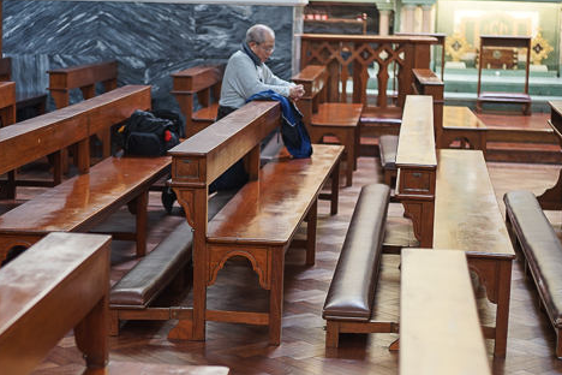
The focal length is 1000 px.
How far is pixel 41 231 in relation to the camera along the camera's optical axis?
427cm

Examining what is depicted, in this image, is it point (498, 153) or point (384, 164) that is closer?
point (384, 164)

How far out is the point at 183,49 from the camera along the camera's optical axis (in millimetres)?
9512

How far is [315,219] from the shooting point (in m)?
5.55

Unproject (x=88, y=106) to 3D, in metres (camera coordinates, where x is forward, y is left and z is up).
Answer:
(5.94, 1.16, 0.49)

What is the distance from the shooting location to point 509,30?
14399 millimetres

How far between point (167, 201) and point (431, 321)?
4896 mm

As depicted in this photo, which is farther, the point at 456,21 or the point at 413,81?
the point at 456,21

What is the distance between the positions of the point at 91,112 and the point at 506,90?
322 inches

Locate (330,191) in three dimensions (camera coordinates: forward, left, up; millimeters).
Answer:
(7628, -378, -33)

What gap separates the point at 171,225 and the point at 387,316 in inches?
92.3

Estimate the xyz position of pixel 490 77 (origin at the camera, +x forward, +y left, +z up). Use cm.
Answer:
(1343, -277, 145)

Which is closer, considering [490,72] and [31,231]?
[31,231]

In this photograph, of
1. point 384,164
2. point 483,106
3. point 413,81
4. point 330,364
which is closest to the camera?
point 330,364

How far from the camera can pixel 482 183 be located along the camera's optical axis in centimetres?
567

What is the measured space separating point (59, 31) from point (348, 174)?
3.38 m

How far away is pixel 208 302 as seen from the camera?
15.9 ft

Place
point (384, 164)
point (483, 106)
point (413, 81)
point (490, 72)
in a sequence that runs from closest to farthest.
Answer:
point (384, 164) < point (413, 81) < point (483, 106) < point (490, 72)

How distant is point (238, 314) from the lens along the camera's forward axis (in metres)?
4.33

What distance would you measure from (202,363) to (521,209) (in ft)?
8.41

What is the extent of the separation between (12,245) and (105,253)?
207 centimetres

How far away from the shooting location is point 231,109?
6.94 m

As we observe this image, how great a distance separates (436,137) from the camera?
278 inches
